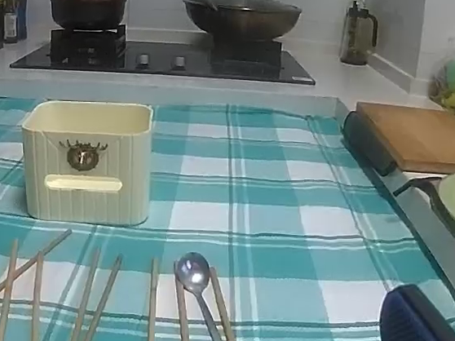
Can I get the width of the cream utensil holder at (87, 157) (centimeters)? Round it. Tell me briefly.
Answer: The width of the cream utensil holder at (87, 157) is 16 cm.
Measure how far the red-lidded pot at (87, 2) and the stove at (73, 50) are from each other. Use centimeters. Round it. Tell me briefly.
Answer: From the red-lidded pot at (87, 2) to the stove at (73, 50) it is 14 cm.
